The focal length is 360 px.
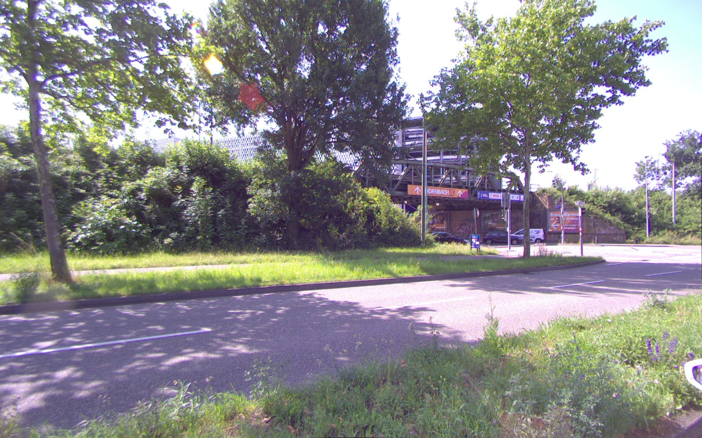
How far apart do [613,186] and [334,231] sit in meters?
48.9

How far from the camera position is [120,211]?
1900cm

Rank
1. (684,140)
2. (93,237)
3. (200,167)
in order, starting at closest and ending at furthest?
(93,237) < (200,167) < (684,140)

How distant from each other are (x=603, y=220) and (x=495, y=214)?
1257 cm

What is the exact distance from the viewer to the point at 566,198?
46655mm

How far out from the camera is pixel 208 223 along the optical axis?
65.7 feet

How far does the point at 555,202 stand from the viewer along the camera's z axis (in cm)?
4026

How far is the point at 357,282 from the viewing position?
10.5 metres

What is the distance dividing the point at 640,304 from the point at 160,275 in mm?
10054

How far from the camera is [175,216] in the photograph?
21.1 meters

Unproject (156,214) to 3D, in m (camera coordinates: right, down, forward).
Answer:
(-11.04, -0.39, 20.17)

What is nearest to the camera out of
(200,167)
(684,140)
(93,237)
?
(93,237)

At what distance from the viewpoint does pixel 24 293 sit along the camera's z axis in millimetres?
6998

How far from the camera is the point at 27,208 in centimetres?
1759

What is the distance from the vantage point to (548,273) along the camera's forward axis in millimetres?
12672

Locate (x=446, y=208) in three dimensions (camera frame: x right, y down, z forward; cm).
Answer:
(1371, -190, 5302)

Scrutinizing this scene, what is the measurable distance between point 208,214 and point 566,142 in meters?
19.7

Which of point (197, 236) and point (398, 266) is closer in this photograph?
point (398, 266)

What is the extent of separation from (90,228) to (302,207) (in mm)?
10329

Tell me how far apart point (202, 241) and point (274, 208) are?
4.35 metres

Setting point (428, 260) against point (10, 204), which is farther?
point (10, 204)

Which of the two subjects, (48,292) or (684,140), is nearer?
(48,292)

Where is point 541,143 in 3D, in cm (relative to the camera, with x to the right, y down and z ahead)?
(981, -392, 1884)
